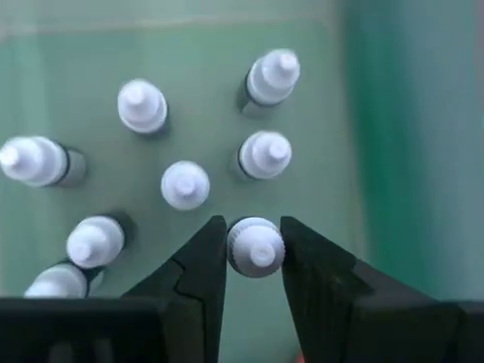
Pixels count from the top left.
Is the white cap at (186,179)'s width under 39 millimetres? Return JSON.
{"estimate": true}

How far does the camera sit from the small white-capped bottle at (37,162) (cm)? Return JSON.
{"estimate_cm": 10.6}

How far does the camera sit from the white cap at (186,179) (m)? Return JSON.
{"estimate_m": 0.109}

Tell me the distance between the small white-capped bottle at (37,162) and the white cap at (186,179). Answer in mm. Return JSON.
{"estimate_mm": 49}

